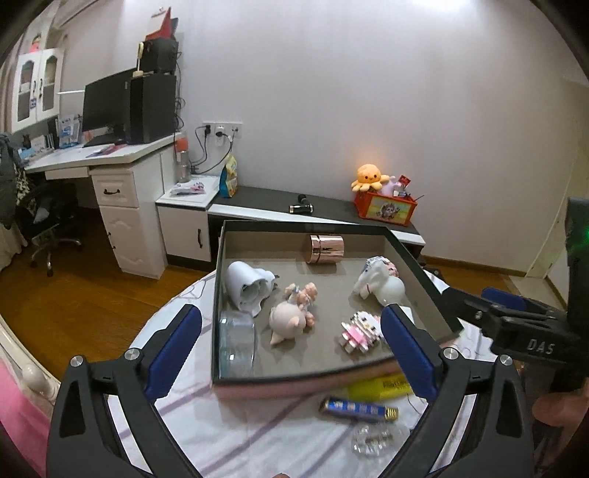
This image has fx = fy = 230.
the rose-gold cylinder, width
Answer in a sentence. The width of the rose-gold cylinder is 53 millimetres.
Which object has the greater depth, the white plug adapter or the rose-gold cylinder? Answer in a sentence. Checking the white plug adapter against the rose-gold cylinder, the farther from the camera turns out to be the rose-gold cylinder.
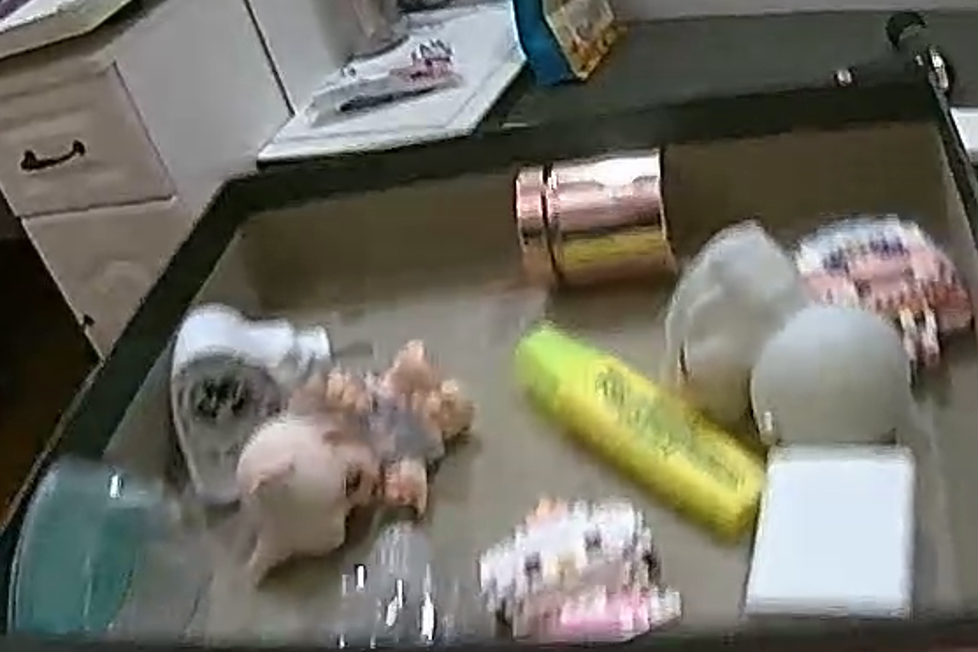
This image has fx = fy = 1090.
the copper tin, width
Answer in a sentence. The width of the copper tin is 49 millimetres.
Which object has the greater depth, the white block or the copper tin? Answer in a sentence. Checking the white block against the copper tin, the farther from the camera turns out to be the copper tin.
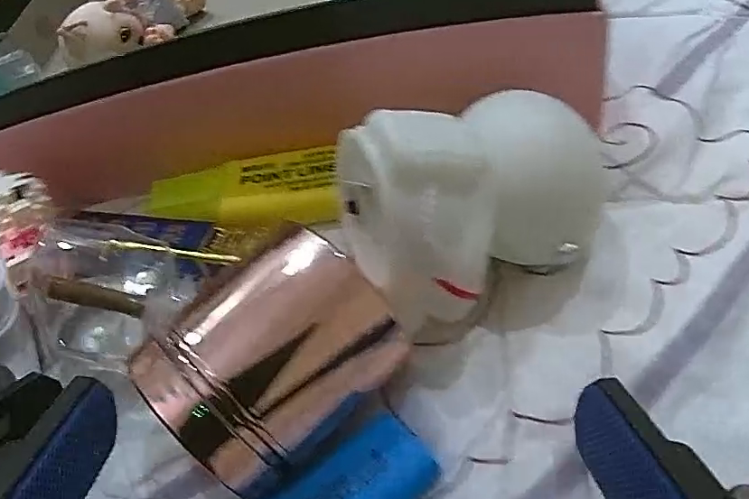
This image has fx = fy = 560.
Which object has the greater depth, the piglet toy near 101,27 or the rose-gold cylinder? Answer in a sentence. Checking the piglet toy near 101,27 against the rose-gold cylinder, the farther from the camera turns out to be the piglet toy.
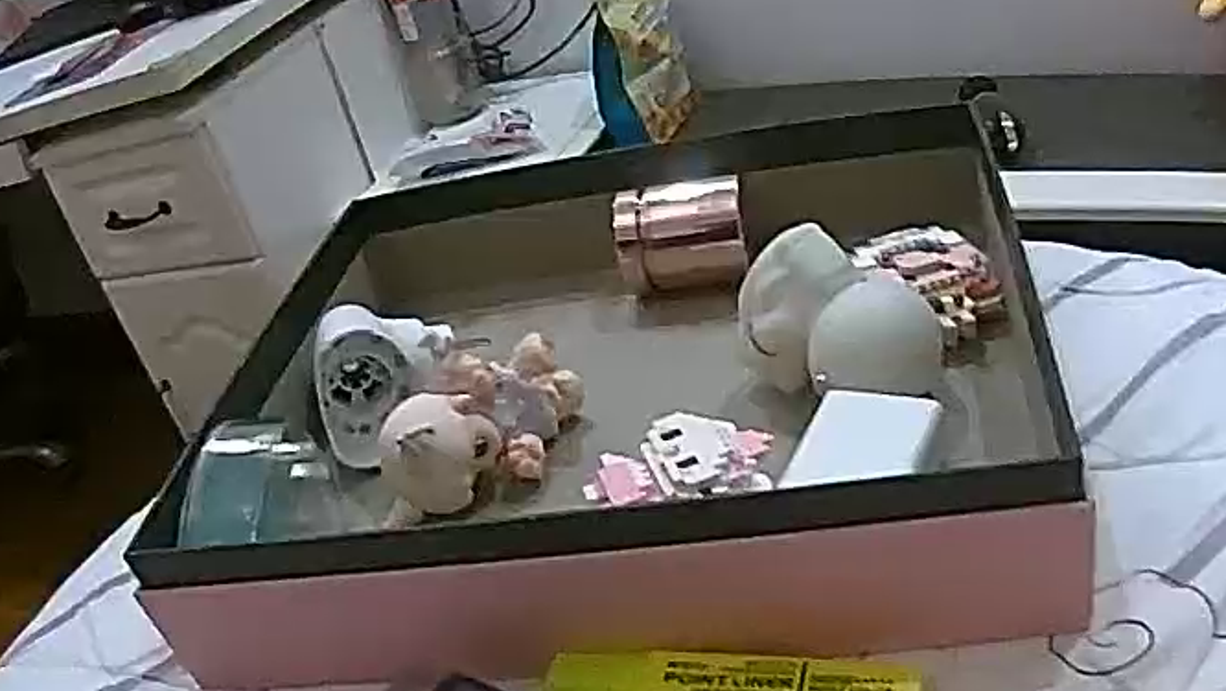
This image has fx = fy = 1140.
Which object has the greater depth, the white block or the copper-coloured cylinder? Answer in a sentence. Checking the white block against the copper-coloured cylinder, the farther from the camera turns out to be the copper-coloured cylinder.
